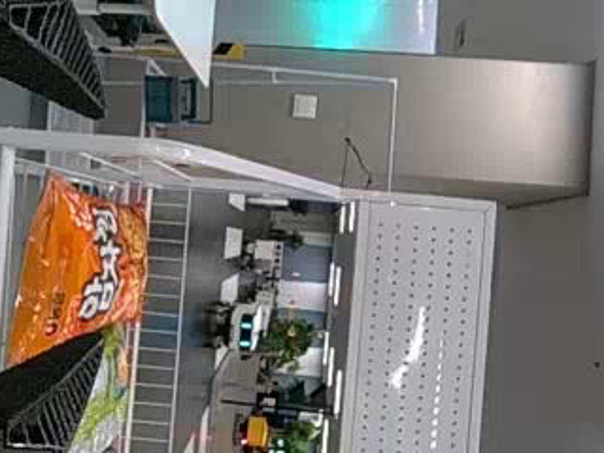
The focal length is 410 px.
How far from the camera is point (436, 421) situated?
24.10 inches

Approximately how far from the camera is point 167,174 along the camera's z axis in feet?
1.981

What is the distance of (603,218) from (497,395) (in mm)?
1508

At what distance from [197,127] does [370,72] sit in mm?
999

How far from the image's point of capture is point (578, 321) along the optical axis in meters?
2.235

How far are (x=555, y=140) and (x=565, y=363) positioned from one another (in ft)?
3.920

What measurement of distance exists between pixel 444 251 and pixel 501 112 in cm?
194.6

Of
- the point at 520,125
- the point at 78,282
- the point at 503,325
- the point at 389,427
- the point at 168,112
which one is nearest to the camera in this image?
the point at 78,282

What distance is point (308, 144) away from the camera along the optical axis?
88.56 inches

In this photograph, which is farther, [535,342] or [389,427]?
[535,342]

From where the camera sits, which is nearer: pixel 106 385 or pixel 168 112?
pixel 106 385

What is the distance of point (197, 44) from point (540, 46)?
240.2 cm

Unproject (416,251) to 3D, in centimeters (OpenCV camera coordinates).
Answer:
(16.2, 3.7, 60.2)

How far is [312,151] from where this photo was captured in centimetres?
225.2

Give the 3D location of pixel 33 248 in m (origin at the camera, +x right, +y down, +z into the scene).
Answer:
(-0.240, 0.020, 0.345)

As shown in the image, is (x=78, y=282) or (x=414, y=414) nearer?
(x=78, y=282)

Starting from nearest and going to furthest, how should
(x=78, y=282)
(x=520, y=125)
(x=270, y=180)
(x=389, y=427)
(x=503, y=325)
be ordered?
1. (x=78, y=282)
2. (x=270, y=180)
3. (x=389, y=427)
4. (x=520, y=125)
5. (x=503, y=325)

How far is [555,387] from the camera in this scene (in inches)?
93.40

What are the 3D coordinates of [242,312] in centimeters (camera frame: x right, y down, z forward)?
(-89.0, 126.9, 599.3)

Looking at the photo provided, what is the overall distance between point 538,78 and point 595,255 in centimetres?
95.9

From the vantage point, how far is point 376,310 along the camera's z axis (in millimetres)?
599

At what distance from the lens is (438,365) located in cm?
60.7

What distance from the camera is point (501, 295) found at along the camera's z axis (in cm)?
304.0
